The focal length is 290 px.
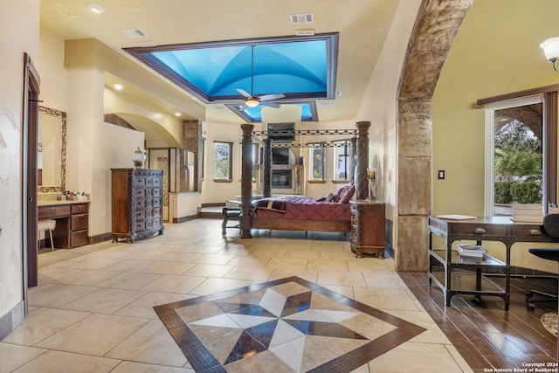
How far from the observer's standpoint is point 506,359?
184 cm

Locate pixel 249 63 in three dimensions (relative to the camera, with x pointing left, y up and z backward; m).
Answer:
(0.78, 3.18, -7.43)

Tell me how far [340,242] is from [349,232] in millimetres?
286

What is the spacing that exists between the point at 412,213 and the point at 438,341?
1.90 meters

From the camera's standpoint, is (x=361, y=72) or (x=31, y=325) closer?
(x=31, y=325)

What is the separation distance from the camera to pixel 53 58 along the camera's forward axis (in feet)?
16.1

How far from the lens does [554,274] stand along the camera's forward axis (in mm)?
3365

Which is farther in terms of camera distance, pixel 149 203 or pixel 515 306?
pixel 149 203

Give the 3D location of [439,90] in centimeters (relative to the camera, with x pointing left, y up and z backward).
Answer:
(-215, 129, -386)

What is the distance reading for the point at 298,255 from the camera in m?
4.52

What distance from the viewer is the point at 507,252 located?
2529 mm

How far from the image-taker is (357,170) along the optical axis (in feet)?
18.5

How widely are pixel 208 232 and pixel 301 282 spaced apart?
12.1 feet

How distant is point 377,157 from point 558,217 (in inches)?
138

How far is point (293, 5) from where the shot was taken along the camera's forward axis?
13.1 feet

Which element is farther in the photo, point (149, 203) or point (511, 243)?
point (149, 203)

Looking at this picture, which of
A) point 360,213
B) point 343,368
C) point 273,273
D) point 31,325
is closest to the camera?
point 343,368

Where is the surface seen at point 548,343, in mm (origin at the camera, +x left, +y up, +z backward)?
(-1906, -1112, -2037)

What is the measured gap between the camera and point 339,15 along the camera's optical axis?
4172 millimetres

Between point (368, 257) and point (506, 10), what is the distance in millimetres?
3642

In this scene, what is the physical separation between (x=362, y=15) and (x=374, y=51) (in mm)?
1227

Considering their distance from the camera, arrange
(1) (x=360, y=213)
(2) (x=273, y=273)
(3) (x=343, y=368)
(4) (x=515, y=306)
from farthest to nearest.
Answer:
1. (1) (x=360, y=213)
2. (2) (x=273, y=273)
3. (4) (x=515, y=306)
4. (3) (x=343, y=368)

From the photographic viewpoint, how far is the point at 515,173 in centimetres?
397
